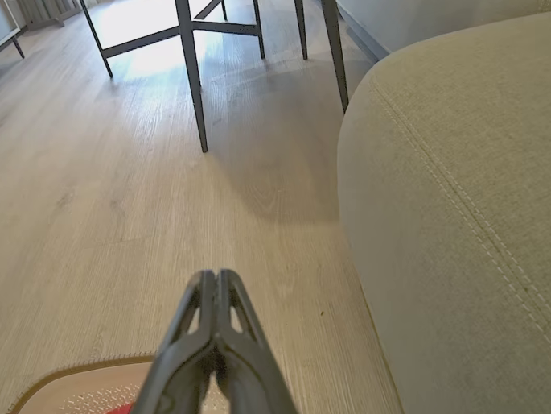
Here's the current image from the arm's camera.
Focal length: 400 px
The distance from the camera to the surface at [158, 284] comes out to 73.9 cm.
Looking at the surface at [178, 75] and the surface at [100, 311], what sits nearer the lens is the surface at [100, 311].
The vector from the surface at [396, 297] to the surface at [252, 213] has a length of 49.2 cm.
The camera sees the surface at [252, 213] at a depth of 86.4 cm.
